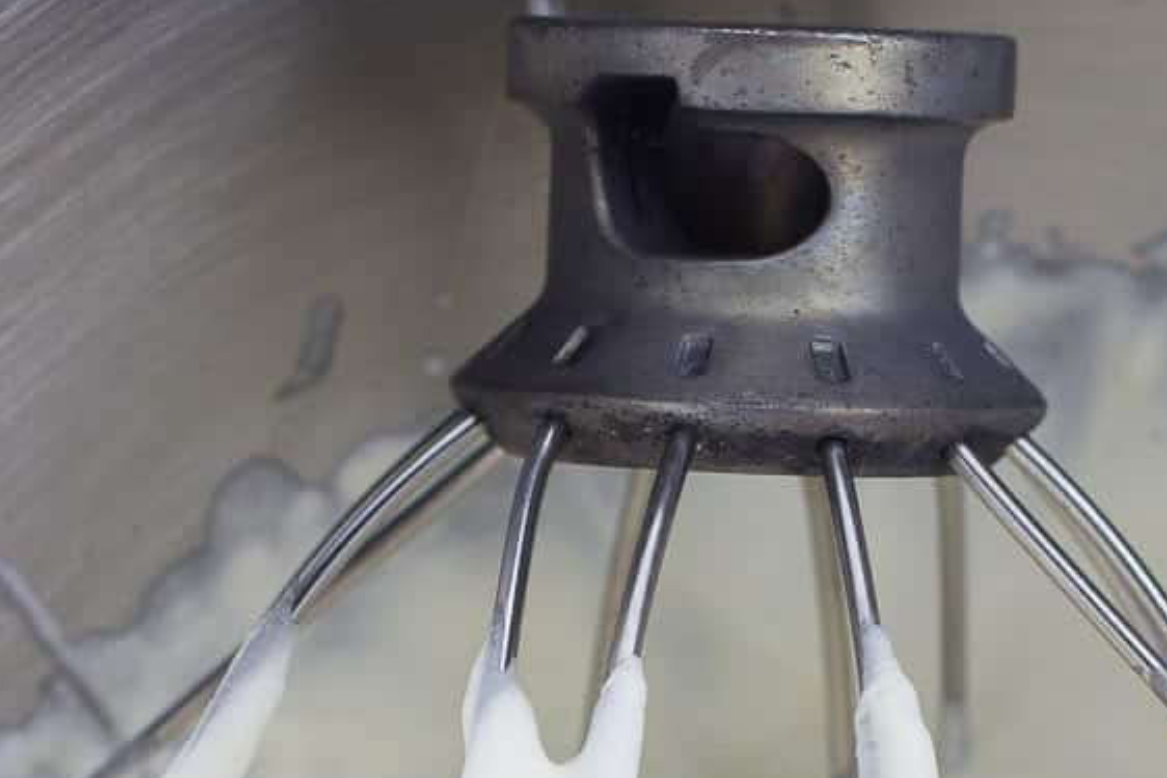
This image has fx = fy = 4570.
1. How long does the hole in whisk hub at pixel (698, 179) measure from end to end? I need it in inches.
I'd say 0.7 inches.
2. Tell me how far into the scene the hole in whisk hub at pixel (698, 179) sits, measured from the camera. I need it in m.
0.324 metres.
